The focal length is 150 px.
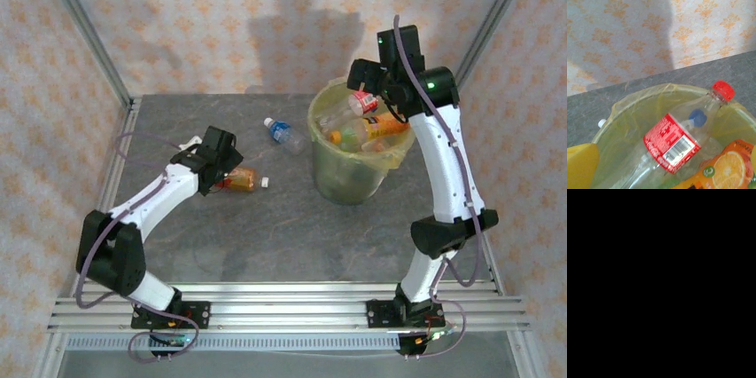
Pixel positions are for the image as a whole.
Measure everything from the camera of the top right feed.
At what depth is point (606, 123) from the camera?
24.0 cm

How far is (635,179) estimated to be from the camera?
6.88 inches

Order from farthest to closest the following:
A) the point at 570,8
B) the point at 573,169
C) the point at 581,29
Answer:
the point at 581,29 > the point at 570,8 > the point at 573,169

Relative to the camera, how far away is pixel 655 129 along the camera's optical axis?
190 millimetres

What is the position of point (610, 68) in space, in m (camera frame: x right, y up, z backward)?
(-0.176, 0.089, -0.545)

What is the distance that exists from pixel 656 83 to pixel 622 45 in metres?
0.19

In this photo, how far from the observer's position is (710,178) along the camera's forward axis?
0.17 meters

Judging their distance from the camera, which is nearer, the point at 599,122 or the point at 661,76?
the point at 599,122

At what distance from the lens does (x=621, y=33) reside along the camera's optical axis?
42.5cm

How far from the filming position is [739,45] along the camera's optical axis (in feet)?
1.69

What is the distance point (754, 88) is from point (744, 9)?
0.24 m

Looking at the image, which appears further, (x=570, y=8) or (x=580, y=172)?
(x=570, y=8)

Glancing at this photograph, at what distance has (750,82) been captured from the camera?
49.8 cm

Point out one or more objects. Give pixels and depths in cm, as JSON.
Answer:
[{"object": "orange-labelled bottle", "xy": [728, 169], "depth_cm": 17.0}, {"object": "red-labelled bottle", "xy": [673, 143], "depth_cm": 17.0}]

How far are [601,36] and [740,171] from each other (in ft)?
1.43

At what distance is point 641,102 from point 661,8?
0.26 meters

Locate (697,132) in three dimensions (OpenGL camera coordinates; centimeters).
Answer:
(4.1, -4.4, -17.6)

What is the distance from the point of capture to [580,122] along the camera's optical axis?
592 mm
